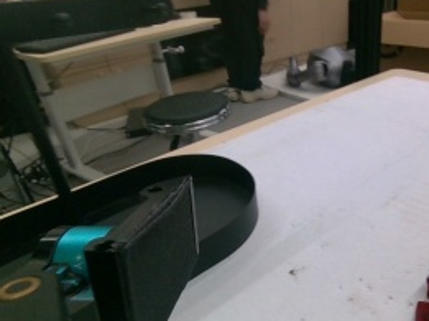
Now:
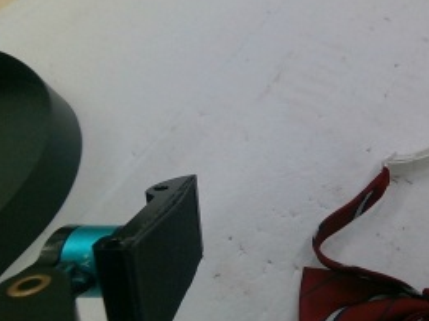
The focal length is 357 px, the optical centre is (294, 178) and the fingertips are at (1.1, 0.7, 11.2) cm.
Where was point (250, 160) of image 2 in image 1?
[375, 238]
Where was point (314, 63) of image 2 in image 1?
[420, 193]
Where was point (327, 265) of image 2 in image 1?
out of view
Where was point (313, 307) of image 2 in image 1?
out of view
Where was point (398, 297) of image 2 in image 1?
out of view
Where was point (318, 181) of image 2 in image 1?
[425, 256]
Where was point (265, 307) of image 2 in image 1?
out of view
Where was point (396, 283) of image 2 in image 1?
out of view
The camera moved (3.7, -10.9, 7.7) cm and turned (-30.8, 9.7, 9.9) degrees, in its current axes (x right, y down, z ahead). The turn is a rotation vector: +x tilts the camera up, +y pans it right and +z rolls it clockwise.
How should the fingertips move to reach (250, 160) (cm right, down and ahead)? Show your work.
In image 1: (375, 238)
Lens distortion: small
Without the rotation = (375, 238) rotated by (30.8, -9.7, -9.9) degrees = (307, 30)
Disparity in y = 30 - 160 = -130 px
Pixels from centre = 30 - 178 = -148 px
Depth = (focal length * move down - pixels from centre * move ahead) / disparity = (357 * (-10.9) - (-148) * 7.7) / (-130) = (-3891.3 - (-1139.6)) / (-130) = -2751.7 / (-130) = 21.2 cm
Right of the camera = (x - centre x) * depth / focal length = (250 - 294) * 21.2 / 357 = -2.6 cm
Down from the camera = (y - centre y) * depth / focal length = (160 - 178) * 21.2 / 357 = -1.1 cm
From the fingertips = (right, down, depth) - fingertips = (-2.6, -1.1, 21.2) - (1.1, 0.7, 11.2) = (-3.7, -1.8, 10.0) cm
If I closed now, would that point be between the fingertips? no
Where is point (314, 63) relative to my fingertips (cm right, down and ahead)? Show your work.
In image 1: (420, 193)
Lens distortion: small
Without the rotation = (420, 193) rotated by (30.8, -9.7, -9.9) degrees = (350, -31)
Disparity in y = -31 - 63 = -94 px
Pixels from centre = -31 - 178 = -209 px
Depth = (focal length * move down - pixels from centre * move ahead) / disparity = (357 * (-10.9) - (-209) * 7.7) / (-94) = (-3891.3 - (-1609.3)) / (-94) = -2282 / (-94) = 24.3 cm
Right of the camera = (x - centre x) * depth / focal length = (314 - 294) * 24.3 / 357 = 1.4 cm
Down from the camera = (y - centre y) * depth / focal length = (63 - 178) * 24.3 / 357 = -7.8 cm
From the fingertips = (right, down, depth) - fingertips = (1.4, -7.8, 24.3) - (1.1, 0.7, 11.2) = (0.3, -8.5, 13.1) cm
If I closed now, would that point be between the fingertips? no
